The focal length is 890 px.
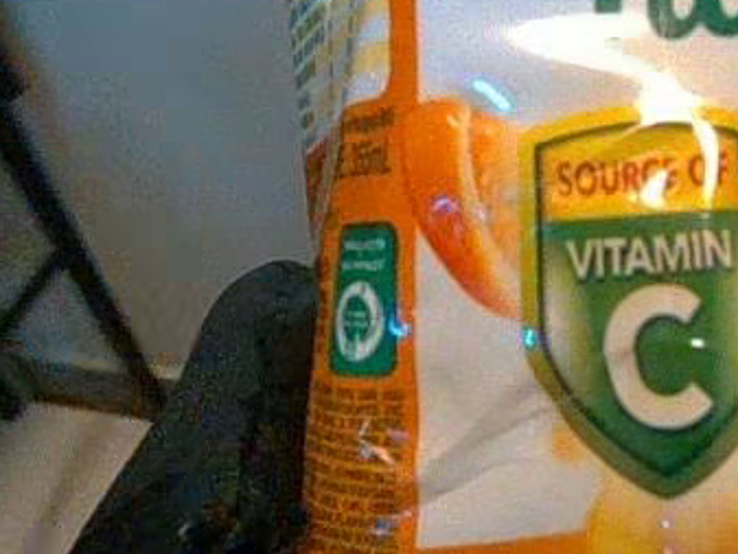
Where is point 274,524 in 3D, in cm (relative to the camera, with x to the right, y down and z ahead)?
(-0.6, 1.7, 6.5)

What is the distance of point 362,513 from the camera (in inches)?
2.44

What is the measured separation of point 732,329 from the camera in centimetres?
5.8

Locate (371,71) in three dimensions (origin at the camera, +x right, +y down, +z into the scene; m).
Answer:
(0.000, -0.015, 0.065)

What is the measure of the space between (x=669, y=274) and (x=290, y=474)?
3.2cm

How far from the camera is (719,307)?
5.8cm

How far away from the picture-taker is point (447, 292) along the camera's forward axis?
61 millimetres

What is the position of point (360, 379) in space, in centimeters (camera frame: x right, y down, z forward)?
(0.0, 0.7, 6.4)

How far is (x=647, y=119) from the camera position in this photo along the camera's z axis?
0.058 meters

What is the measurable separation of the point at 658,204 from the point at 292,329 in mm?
33

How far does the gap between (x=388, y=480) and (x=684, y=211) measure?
27mm

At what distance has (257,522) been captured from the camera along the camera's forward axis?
2.50 inches

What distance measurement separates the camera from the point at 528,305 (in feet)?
0.196

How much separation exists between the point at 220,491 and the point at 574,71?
3.8 cm

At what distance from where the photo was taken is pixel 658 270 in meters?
0.058

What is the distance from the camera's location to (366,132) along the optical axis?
0.214 ft

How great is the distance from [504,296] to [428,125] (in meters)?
0.013
